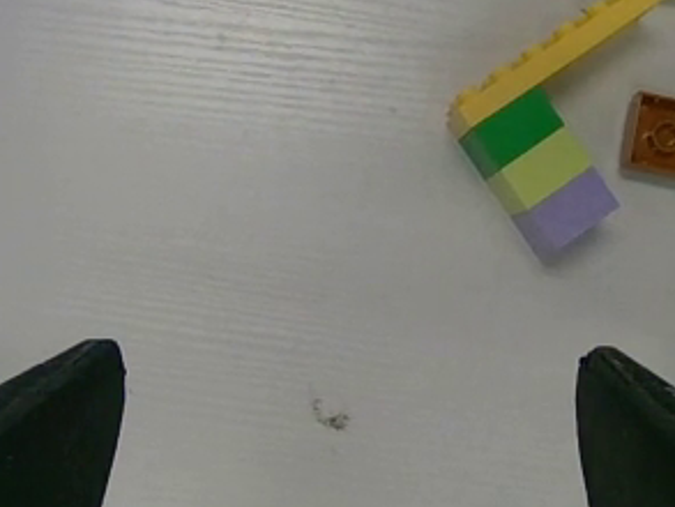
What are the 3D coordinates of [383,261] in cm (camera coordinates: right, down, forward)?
(1.9, 0.3, 36.8)

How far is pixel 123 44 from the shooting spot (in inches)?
14.52

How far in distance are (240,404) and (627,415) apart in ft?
0.859

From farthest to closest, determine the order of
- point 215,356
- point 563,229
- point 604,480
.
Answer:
1. point 215,356
2. point 563,229
3. point 604,480

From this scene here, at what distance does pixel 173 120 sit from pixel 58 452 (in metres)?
0.260

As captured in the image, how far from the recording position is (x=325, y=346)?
0.366 metres

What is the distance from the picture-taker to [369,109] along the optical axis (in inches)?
14.59

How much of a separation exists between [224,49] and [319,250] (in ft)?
0.296

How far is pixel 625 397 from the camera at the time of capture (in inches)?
4.66

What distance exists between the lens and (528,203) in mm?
340

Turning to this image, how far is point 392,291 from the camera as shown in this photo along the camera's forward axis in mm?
367

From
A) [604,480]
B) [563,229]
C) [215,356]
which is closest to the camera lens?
[604,480]

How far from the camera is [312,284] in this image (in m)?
0.367

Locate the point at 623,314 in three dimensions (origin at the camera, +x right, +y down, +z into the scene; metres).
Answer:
(0.119, 0.025, 0.370)

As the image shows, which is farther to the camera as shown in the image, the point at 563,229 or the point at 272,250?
the point at 272,250

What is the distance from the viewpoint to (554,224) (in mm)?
340

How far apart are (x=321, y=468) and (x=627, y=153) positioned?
178mm

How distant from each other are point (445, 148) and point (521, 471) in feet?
0.446

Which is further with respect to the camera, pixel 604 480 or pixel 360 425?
pixel 360 425

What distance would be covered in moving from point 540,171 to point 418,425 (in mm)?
113

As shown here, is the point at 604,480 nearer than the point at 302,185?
Yes

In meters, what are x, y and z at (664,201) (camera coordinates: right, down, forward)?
(0.138, -0.022, 0.373)

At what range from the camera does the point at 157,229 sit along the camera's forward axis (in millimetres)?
366
